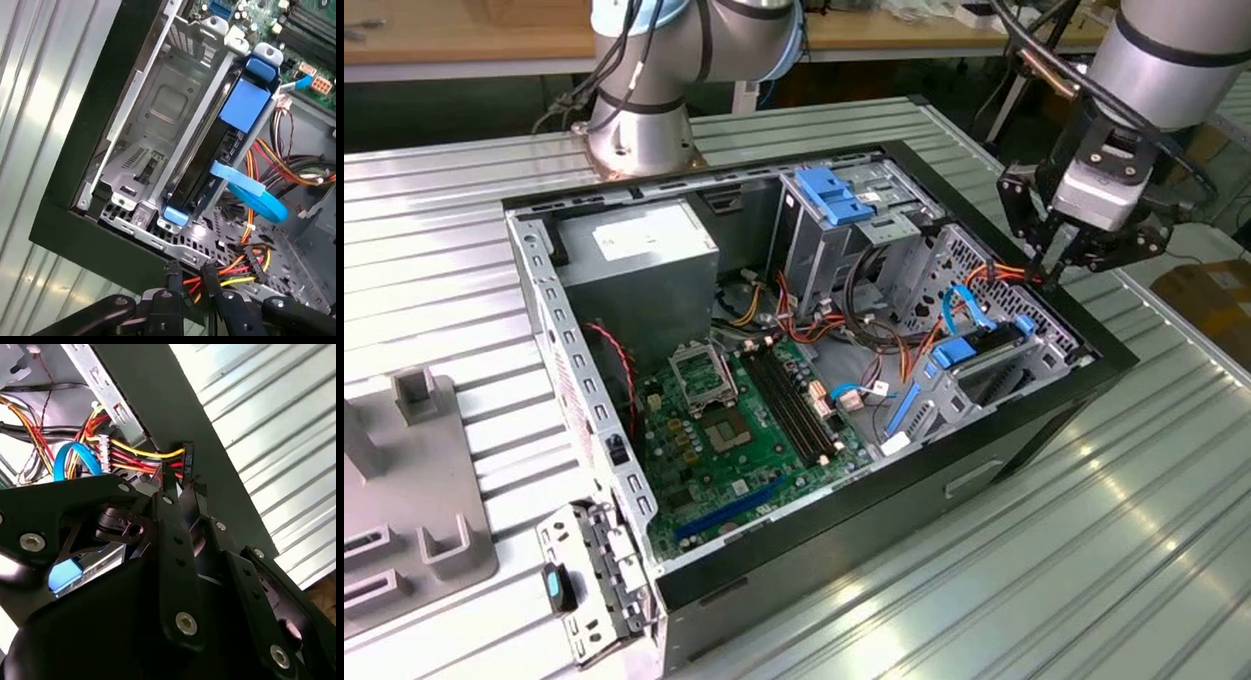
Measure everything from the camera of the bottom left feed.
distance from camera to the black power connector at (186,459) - 170 millimetres
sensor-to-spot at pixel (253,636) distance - 70 millimetres
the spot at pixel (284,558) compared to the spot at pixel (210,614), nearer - The spot at pixel (210,614)
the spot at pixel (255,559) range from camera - 117 millimetres
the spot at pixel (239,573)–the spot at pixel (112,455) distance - 105 millimetres
